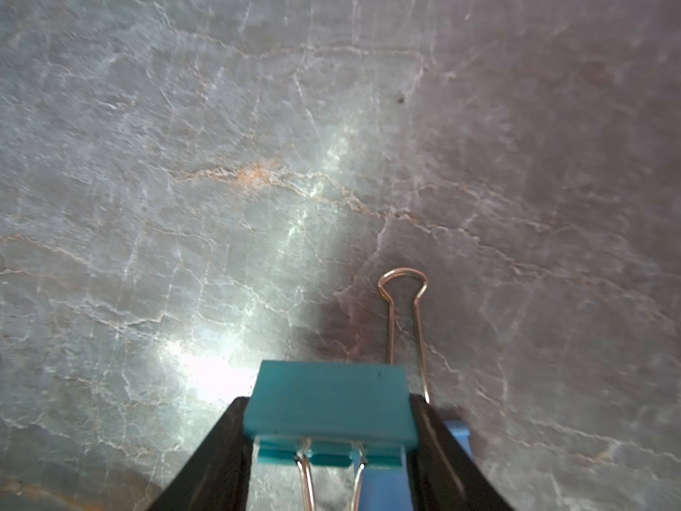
Question: So how far away from us is point (310, 136) in this picture? Use a full sentence.
Answer: Seen from the camera, point (310, 136) lies at a depth of 5.0 inches.

Question: What depth would a depth sensor at the camera report for point (527, 248)? Use a full sentence.
Answer: Along the camera's viewing axis, point (527, 248) is 5.2 inches out.

Question: How much is the distance from point (527, 248) to point (443, 181)? Use a full sentence.
Answer: The segment joining point (527, 248) and point (443, 181) has a length of 1.8 inches.

Question: In this picture, how far from the camera is point (443, 181)? Use a full sentence.
Answer: In camera coordinates, point (443, 181) has a depth of 5.1 inches.

Question: How far is point (355, 242) to point (310, 136)? Use a full sentence.
Answer: Taking depth into account, point (355, 242) and point (310, 136) are 1.9 inches apart.

Question: From the camera, how far is point (355, 242)? Use a full sentence.
Answer: From the lens, point (355, 242) is about 5.1 inches away.

